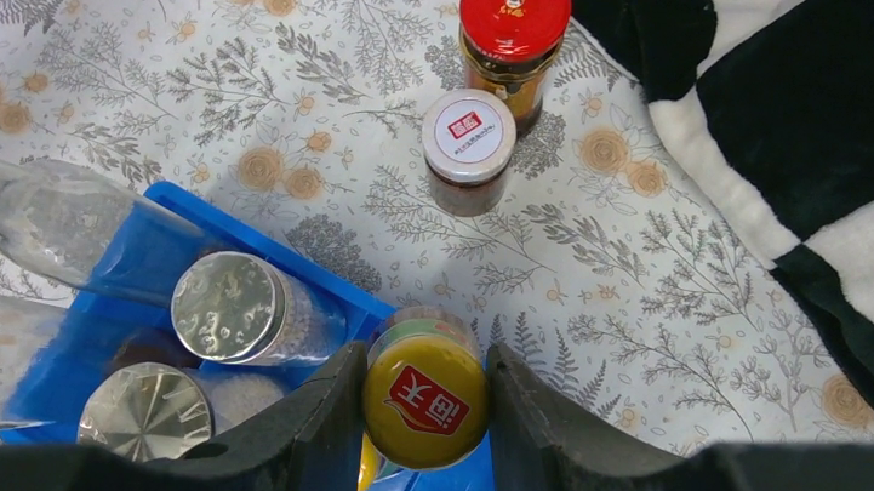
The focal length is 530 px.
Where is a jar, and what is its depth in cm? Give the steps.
Location: (468, 130)
Edge pixels: (424, 153), (510, 153)
Span in pixels = 510 − 424 = 86 px
Physical span ≈ 5.5 cm
Depth = focal length × physical span ÷ span in pixels = 530 × 5.5 ÷ 86 = 33.9 cm
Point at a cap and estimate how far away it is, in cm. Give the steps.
Location: (229, 291)
Edge pixels: (173, 293), (280, 320)
Span in pixels = √((280 − 173)² + (320 − 293)²) = 110 px
Physical span ≈ 5.9 cm
Depth = focal length × physical span ÷ span in pixels = 530 × 5.9 ÷ 110 = 28.4 cm
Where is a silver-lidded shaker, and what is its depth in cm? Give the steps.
Location: (251, 318)
Edge pixels: (256, 364), (261, 260)
Span in pixels = √((261 − 256)² + (364 − 260)²) = 104 px
Physical span ≈ 5.5 cm
Depth = focal length × physical span ÷ span in pixels = 530 × 5.5 ÷ 104 = 28.0 cm
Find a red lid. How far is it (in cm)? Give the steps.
Location: (515, 18)
Edge pixels: (463, 24), (566, 24)
Span in pixels = 566 − 463 = 103 px
Physical span ≈ 6.0 cm
Depth = focal length × physical span ÷ span in pixels = 530 × 6.0 ÷ 103 = 30.9 cm
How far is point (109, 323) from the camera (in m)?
0.35
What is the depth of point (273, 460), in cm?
6.8
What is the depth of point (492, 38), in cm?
30.6
